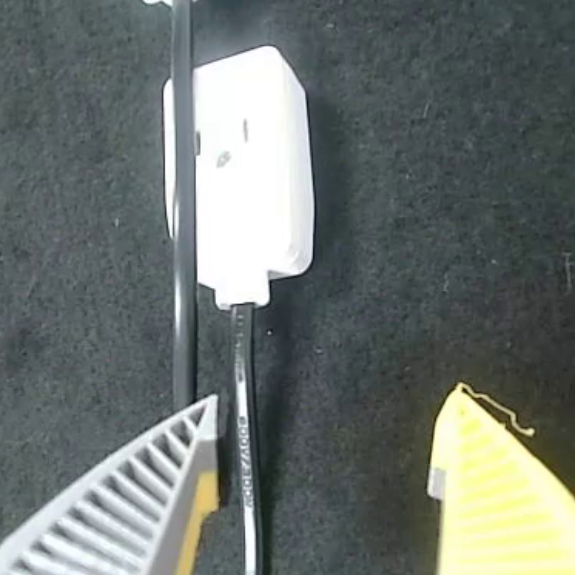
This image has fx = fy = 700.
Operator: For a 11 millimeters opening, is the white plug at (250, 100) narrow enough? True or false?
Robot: false
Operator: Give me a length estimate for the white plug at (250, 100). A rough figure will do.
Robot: 6 centimeters
